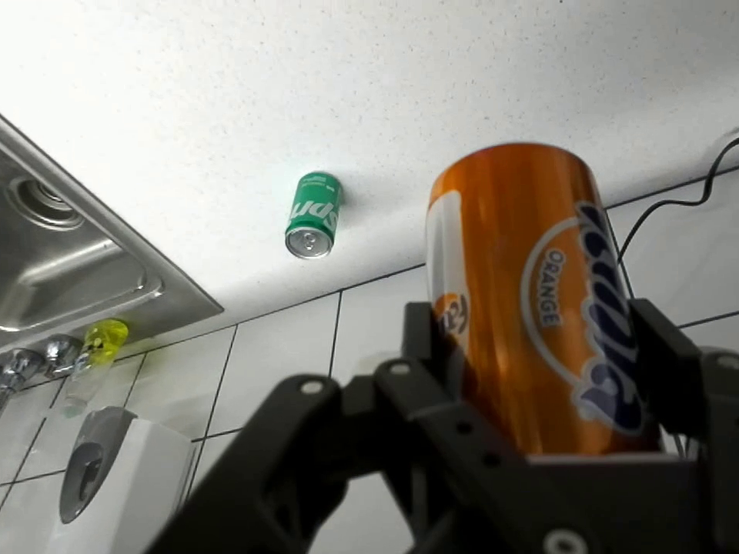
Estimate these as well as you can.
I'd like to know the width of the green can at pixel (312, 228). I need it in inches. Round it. approx. 2 in
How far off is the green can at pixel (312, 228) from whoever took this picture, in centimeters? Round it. approx. 63 cm
